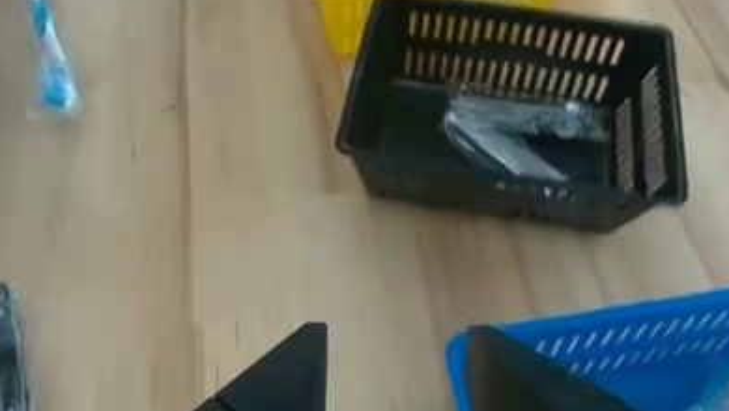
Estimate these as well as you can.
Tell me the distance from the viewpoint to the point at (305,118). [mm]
351 millimetres
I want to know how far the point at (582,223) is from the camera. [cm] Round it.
30 centimetres
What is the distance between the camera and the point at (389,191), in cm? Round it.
31 centimetres
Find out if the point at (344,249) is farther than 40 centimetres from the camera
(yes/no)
no
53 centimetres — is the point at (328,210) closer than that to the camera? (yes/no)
yes
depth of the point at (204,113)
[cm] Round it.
35 centimetres
